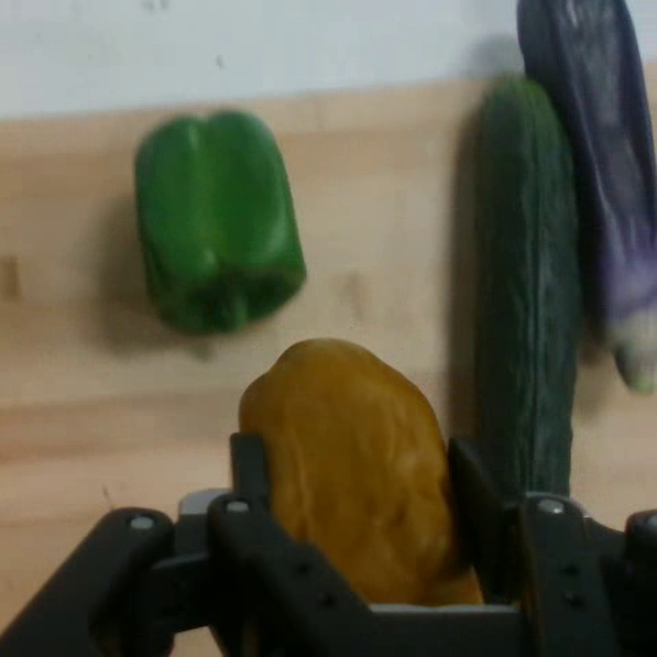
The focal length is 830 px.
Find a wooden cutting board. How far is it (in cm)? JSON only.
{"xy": [65, 409], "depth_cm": 35.3}
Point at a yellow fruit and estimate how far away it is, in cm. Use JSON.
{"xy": [351, 434], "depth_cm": 17.1}
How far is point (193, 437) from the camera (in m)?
0.350
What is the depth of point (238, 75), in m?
0.398
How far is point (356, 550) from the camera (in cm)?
15.6
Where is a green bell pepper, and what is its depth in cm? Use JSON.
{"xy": [223, 259], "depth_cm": 30.8}
